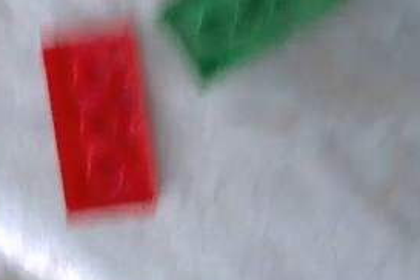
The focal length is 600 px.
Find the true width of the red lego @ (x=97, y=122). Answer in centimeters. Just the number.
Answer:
3.3
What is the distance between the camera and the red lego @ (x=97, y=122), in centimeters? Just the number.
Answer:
20.8
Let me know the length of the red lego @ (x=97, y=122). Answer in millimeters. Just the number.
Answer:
64
